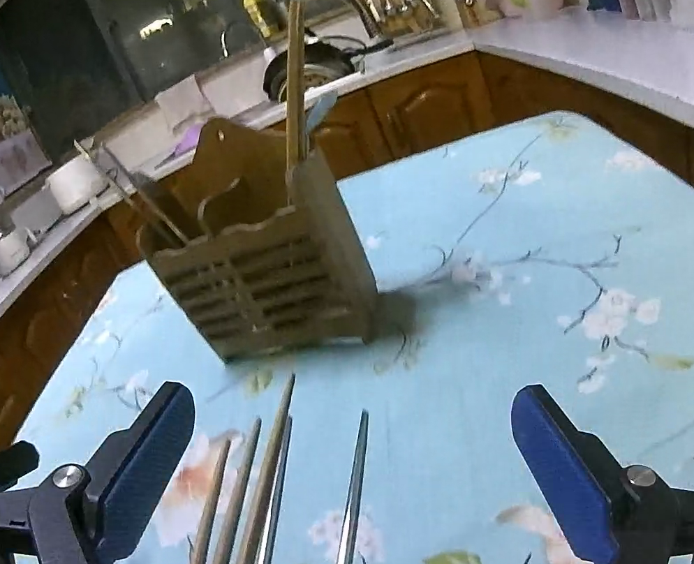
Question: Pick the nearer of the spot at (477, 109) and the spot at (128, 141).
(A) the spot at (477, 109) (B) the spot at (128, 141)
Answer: A

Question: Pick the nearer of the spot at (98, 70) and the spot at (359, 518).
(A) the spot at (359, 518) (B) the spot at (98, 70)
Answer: A

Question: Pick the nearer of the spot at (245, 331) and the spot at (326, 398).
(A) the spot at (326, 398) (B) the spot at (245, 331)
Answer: A

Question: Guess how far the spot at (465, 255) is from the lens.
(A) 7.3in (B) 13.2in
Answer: B

